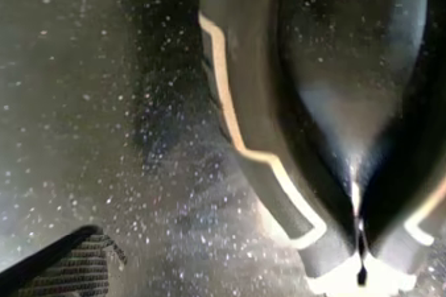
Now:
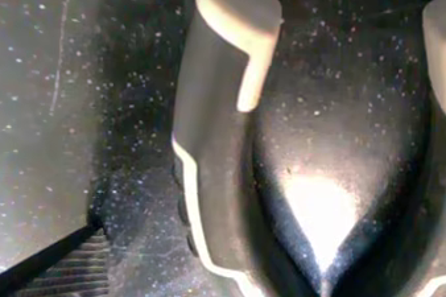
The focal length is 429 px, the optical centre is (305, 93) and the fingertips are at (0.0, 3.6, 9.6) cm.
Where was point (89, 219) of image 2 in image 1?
[124, 128]
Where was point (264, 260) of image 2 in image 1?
[295, 147]
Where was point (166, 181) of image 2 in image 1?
[196, 80]
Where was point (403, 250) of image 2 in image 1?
[430, 135]
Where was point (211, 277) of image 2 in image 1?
[245, 172]
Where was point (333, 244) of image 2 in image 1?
[362, 142]
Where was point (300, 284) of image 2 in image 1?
[331, 180]
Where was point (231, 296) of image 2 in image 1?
[266, 183]
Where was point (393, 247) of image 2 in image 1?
[420, 136]
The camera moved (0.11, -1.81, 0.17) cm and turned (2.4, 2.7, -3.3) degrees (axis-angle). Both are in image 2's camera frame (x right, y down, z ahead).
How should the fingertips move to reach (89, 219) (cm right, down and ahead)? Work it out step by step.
Match in image 1: (124, 128)
Lens distortion: small
Corrected for the turn = (124, 128) rotated by (-2.4, -2.7, 3.3) degrees = (97, 136)
Parallax in y = 136 − 219 = -83 px
Pixels from centre = 136 − 93 = 43 px
Depth = (focal length × move down − pixels from centre × move ahead) / parallax = (429 × (-1.81) − 43 × 0.17) / (-83) = (-776.49 − 7.31) / (-83) = -783.8 / (-83) = 9.4 cm
Right of the camera = (x − centre x) × depth / focal length = (89 − 305) × 9.4 / 429 = -4.7 cm
Down from the camera = (y − centre y) × depth / focal length = (219 − 93) × 9.4 / 429 = 2.8 cm
Offset = (right, down, depth) − fingertips = (-4.7, 2.8, 9.4) − (0.0, 3.6, 9.6) = (-4.7, -0.8, -0.2) cm
Between the fingers? maybe
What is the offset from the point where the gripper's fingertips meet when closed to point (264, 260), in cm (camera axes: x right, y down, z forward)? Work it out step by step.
Match in image 1: (295, 147)
Lens distortion: small
Corrected for the turn = (295, 147) rotated by (-2.4, -2.7, 3.3) degrees = (271, 164)
Parallax in y = 164 − 260 = -96 px
Pixels from centre = 164 − 93 = 71 px
Depth = (focal length × move down − pixels from centre × move ahead) / parallax = (429 × (-1.81) − 71 × 0.17) / (-96) = (-776.49 − 12.07) / (-96) = -788.56 / (-96) = 8.2 cm
Right of the camera = (x − centre x) × depth / focal length = (264 − 305) × 8.2 / 429 = -0.8 cm
Down from the camera = (y − centre y) × depth / focal length = (260 − 93) × 8.2 / 429 = 3.2 cm
Offset = (right, down, depth) − fingertips = (-0.8, 3.2, 8.2) − (0.0, 3.6, 9.6) = (-0.8, -0.4, -1.4) cm
Between the fingers? yes
